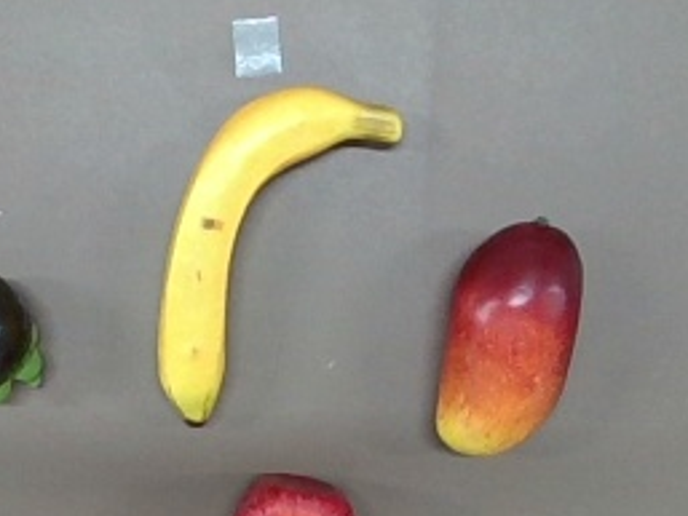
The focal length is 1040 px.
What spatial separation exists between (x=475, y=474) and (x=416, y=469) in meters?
0.032

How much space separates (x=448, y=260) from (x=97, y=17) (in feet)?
0.741

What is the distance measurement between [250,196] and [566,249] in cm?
15.7

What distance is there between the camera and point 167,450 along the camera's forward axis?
0.553 m

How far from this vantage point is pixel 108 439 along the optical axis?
55.1 cm

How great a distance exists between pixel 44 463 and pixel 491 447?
0.238 meters

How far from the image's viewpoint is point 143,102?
0.546 metres

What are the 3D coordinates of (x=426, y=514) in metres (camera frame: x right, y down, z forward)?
(0.044, 0.140, 0.565)

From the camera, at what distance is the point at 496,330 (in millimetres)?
509

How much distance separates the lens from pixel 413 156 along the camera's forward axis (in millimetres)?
558

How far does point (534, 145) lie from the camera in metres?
0.562

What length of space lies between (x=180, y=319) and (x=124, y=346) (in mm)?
50

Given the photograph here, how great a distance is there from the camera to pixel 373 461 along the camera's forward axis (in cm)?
56.2

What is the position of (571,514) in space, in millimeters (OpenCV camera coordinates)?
(121, 139, 570)

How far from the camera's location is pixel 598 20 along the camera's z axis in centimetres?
56.2

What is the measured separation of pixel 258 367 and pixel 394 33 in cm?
19.1

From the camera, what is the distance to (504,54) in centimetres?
55.9

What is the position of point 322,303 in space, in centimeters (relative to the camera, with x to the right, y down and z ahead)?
(-1.3, 2.5, 55.7)
